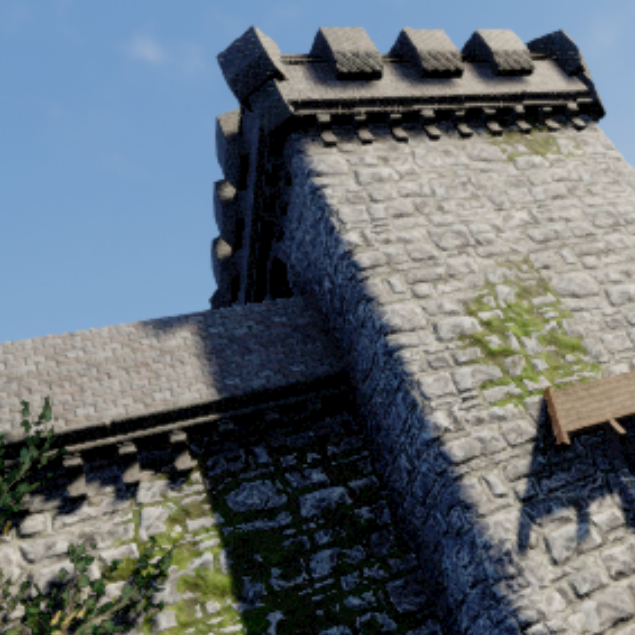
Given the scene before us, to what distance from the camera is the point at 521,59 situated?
21077mm

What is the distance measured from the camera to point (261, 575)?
14439mm

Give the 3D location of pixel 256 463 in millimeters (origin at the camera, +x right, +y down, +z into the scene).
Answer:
(-1182, 3122, 15947)

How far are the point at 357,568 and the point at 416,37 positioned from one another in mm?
14700

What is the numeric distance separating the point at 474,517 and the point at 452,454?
1.24 metres

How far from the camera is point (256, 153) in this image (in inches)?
771

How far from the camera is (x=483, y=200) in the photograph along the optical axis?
1792cm

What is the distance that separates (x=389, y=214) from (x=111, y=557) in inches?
367

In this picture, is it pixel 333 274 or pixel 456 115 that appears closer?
pixel 333 274

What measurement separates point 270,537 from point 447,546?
12.4 ft

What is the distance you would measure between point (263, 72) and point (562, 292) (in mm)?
9487

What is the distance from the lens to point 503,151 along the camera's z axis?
1942 cm

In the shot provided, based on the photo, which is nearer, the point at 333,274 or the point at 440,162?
the point at 333,274

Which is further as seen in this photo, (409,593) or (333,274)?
(333,274)

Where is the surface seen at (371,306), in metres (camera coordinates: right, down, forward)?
(1.24, -0.26, 15.34)

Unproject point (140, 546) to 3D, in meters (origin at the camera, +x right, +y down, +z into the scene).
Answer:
(-3.26, 4.38, 14.60)

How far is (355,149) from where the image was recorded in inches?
729

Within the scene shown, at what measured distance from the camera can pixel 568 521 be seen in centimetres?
1250

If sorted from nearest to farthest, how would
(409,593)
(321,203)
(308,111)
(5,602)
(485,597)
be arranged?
(485,597)
(5,602)
(409,593)
(321,203)
(308,111)

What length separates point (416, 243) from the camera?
1658cm

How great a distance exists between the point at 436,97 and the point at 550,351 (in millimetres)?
8503

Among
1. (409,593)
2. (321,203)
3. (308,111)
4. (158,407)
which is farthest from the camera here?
(308,111)

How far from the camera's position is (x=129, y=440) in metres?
15.6
